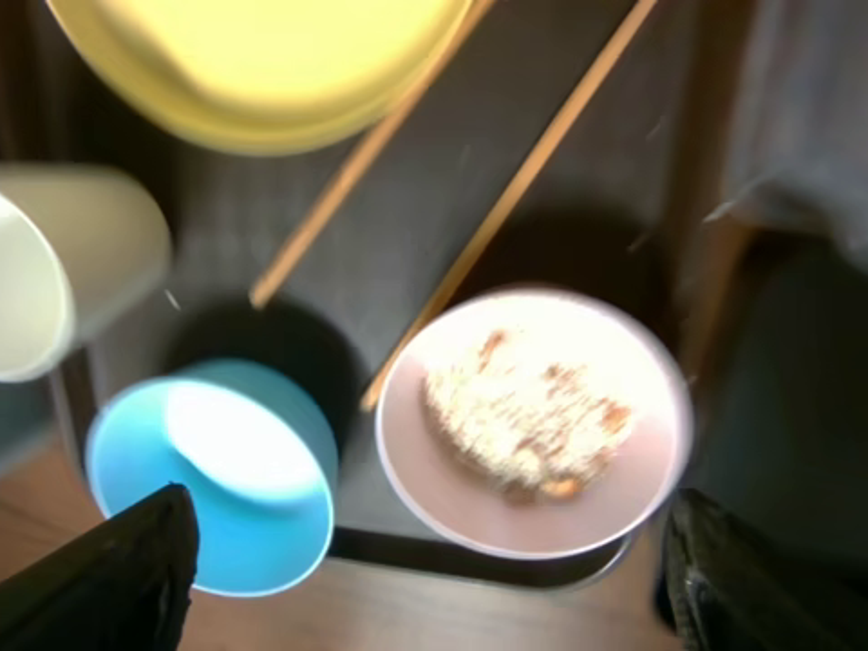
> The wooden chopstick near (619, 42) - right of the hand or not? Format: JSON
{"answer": true}
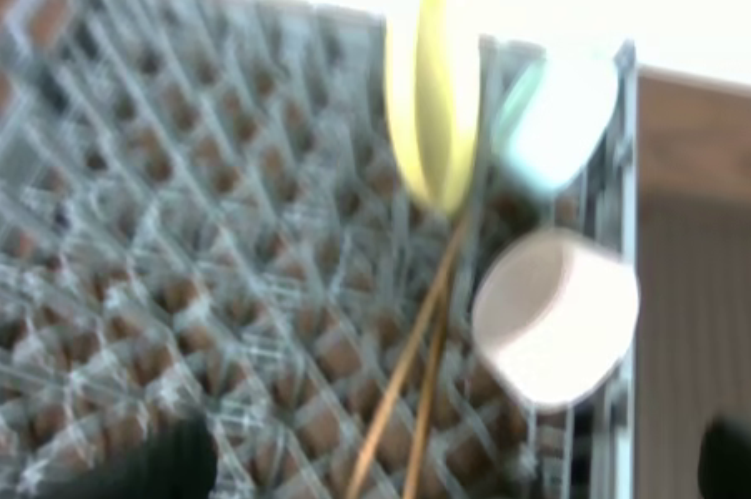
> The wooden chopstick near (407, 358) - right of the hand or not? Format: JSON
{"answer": false}
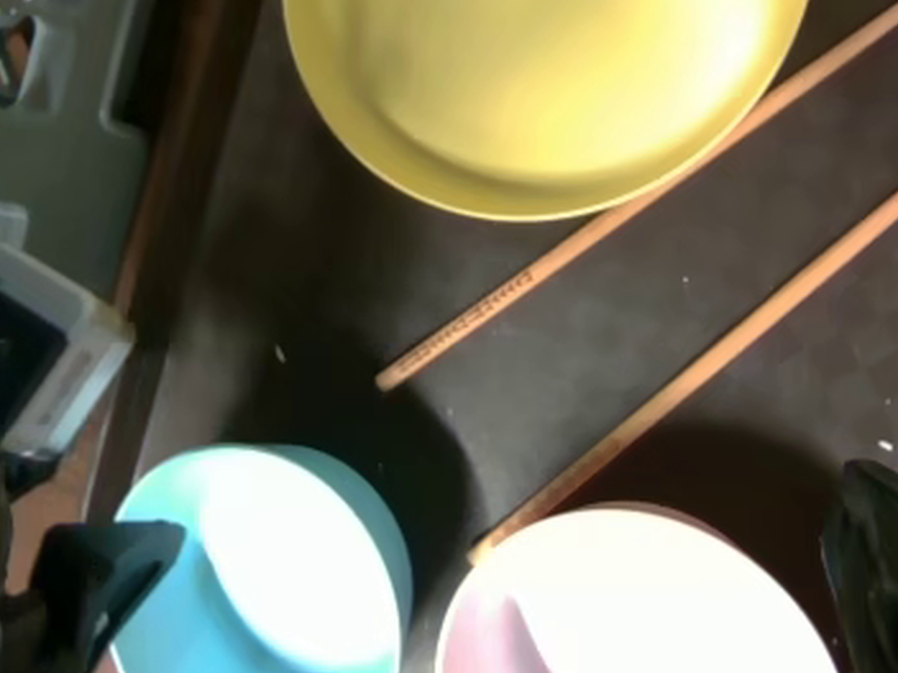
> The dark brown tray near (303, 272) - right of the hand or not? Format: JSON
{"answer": false}
